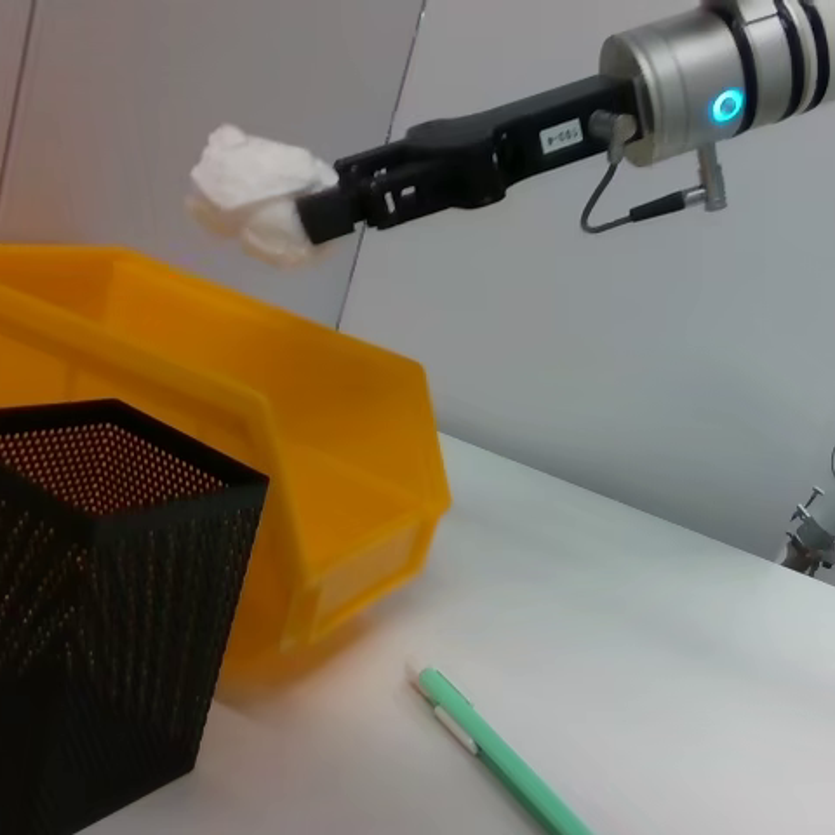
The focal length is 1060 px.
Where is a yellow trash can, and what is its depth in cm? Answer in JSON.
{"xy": [294, 418], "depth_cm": 53.1}
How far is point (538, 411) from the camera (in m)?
0.878
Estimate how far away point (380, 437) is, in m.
0.517
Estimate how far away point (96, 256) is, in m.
0.541
